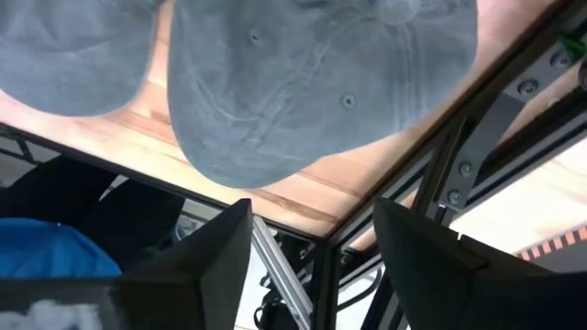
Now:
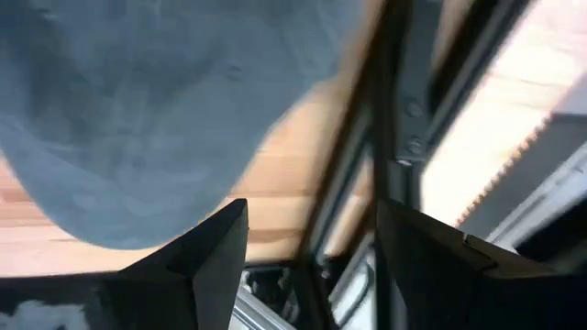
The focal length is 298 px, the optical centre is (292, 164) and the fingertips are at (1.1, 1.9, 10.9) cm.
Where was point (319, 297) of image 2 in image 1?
[332, 276]
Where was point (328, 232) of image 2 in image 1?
[360, 231]
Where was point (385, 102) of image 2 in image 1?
[449, 154]
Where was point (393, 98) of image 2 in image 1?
[456, 156]
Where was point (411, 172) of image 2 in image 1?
[444, 215]
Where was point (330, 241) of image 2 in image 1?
[358, 238]
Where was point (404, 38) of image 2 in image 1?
[484, 116]
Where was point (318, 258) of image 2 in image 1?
[342, 248]
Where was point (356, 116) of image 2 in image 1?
[422, 154]
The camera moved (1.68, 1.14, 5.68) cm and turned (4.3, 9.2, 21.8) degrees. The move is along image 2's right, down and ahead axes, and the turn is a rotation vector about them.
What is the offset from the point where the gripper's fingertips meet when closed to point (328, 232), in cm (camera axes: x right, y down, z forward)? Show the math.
Same point in image 1: (360, 231)
Lens distortion: small
Without the rotation = (360, 231) rotated by (-4.3, -9.2, -21.8) degrees = (337, 231)
Shift in x = 337 - 328 = 9 px, too small to triangulate
Depth: about 27.9 cm
Right of the camera = (x - centre x) * depth / focal length = (328 - 292) * 27.9 / 298 = 3.4 cm
Down from the camera = (y - centre y) * depth / focal length = (232 - 164) * 27.9 / 298 = 6.4 cm
Offset = (right, down, depth) - fingertips = (3.4, 6.4, 27.9) - (1.1, 1.9, 10.9) = (2.3, 4.5, 17.0) cm
Between the fingers? no
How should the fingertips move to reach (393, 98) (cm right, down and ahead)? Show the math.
Same point in image 1: (456, 156)
Lens distortion: small
Without the rotation = (456, 156) rotated by (-4.3, -9.2, -21.8) degrees = (389, 130)
Shift in y = 130 - 98 = 32 px
Pixels from centre = 130 - 164 = -34 px
Depth = (focal length * move down - pixels from centre * move ahead) / shift = (298 * 1.14 - (-34) * 5.68) / 32 = (339.72 - (-193.12)) / 32 = 532.84 / 32 = 16.7 cm
Right of the camera = (x - centre x) * depth / focal length = (393 - 292) * 16.7 / 298 = 5.7 cm
Down from the camera = (y - centre y) * depth / focal length = (98 - 164) * 16.7 / 298 = -3.7 cm
Offset = (right, down, depth) - fingertips = (5.7, -3.7, 16.7) - (1.1, 1.9, 10.9) = (4.6, -5.6, 5.8) cm
Between the fingers? no
